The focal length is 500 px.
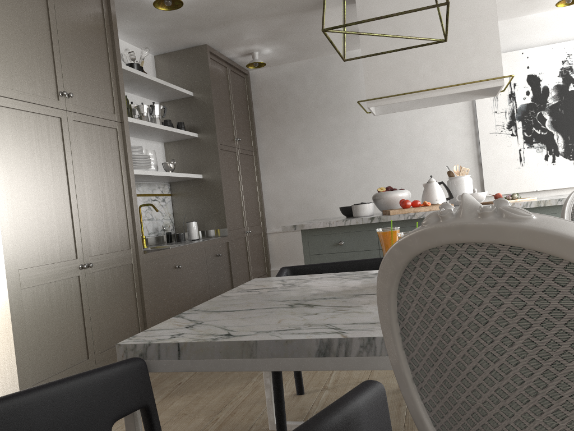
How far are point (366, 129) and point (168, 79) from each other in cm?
201

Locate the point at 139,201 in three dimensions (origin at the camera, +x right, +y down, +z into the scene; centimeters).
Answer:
(-122, -12, 411)

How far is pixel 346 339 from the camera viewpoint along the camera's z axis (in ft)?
3.09

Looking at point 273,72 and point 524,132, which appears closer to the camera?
point 524,132

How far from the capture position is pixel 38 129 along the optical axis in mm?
2473

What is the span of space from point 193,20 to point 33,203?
214cm

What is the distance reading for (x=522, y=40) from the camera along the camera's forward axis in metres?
4.64

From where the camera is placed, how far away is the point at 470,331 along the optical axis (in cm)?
51

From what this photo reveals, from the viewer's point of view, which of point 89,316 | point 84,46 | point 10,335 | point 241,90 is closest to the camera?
point 10,335

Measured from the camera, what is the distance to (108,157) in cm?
298

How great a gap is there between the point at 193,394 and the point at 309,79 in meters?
3.72

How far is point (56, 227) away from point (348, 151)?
3.28 m

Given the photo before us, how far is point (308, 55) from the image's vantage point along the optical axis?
5093mm

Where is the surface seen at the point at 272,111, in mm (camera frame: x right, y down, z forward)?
(-161, -1119, 5378)

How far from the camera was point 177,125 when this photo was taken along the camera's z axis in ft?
14.3

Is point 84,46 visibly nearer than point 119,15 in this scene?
Yes

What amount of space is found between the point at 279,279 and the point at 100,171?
159cm

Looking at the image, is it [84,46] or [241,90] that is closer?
[84,46]

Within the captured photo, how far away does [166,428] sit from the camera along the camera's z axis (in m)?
2.03

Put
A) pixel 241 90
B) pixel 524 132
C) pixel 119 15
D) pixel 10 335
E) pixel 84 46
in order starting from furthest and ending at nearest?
pixel 241 90, pixel 524 132, pixel 119 15, pixel 84 46, pixel 10 335

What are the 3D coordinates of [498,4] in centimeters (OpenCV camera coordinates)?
(181, -181, 426)

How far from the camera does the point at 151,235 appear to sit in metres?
4.22

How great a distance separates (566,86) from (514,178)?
0.93 metres
